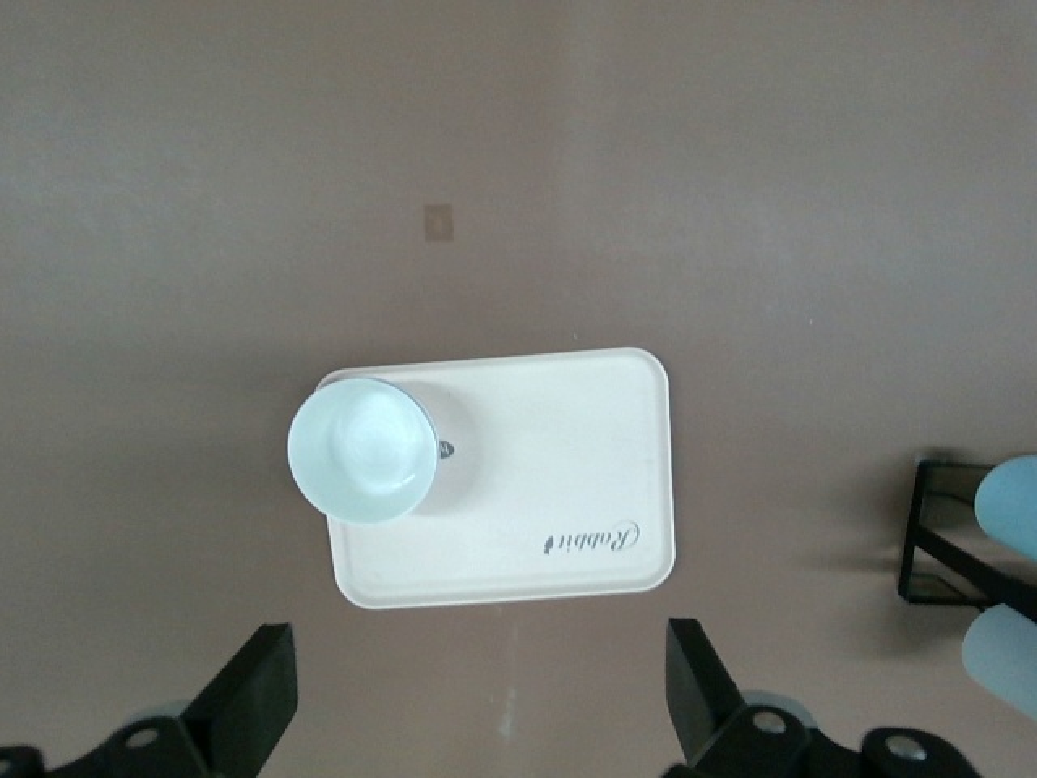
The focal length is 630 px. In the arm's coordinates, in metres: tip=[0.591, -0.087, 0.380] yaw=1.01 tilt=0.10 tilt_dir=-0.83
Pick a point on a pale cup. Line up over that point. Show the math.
Pale cup: at (365, 451)
Spot straight below the gripper: (523, 387)
Offset right in the picture ~ -0.137 m
Offset up in the picture ~ -0.051 m
Picture right, in the arm's axes = (cos(yaw), sin(yaw)) = (cos(1.01), sin(1.01)) = (0.532, 0.847)
Picture up, in the arm's axes = (-sin(yaw), cos(yaw)) = (-0.847, 0.532)
Move = offset right * picture right + offset up * picture up = -0.137 * (0.532, 0.847) + (-0.051) * (-0.847, 0.532) = (-0.030, -0.143) m
Goal = tip + move = (0.591, -0.087) + (-0.030, -0.143) = (0.561, -0.230) m
Distance to move = sqrt((-0.030)**2 + (-0.143)**2) = 0.146 m
Lined up already (within 0.02 m)? 0.146 >= 0.02, so no
